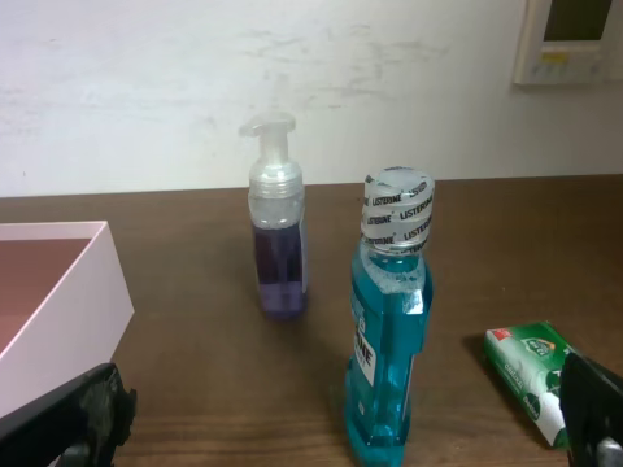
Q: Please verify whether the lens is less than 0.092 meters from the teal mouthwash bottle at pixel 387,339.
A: No.
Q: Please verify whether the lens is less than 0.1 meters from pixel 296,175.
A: No.
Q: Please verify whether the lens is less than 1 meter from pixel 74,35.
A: Yes.
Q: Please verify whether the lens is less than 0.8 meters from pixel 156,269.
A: Yes.
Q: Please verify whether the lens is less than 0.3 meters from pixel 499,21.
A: No.
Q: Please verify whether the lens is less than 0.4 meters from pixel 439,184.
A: No.
